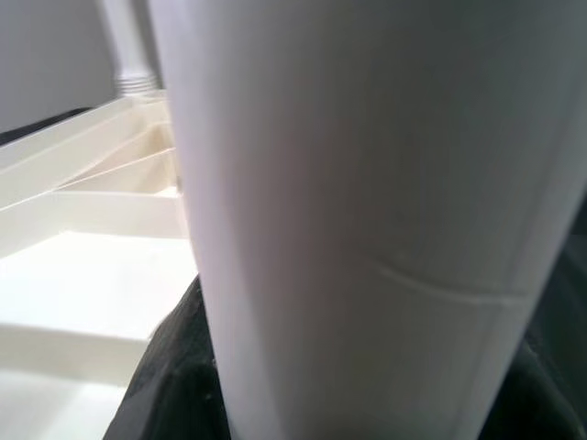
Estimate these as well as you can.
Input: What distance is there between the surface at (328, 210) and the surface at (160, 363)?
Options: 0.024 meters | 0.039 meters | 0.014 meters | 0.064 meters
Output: 0.039 meters
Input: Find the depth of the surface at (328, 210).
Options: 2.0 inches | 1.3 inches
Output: 2.0 inches
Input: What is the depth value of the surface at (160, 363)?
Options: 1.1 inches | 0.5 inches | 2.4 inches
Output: 2.4 inches
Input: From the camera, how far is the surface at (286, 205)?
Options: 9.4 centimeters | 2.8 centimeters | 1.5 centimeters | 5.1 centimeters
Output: 5.1 centimeters
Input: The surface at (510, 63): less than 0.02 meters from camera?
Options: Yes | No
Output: No
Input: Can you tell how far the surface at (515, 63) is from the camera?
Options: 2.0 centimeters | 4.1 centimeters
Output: 4.1 centimeters
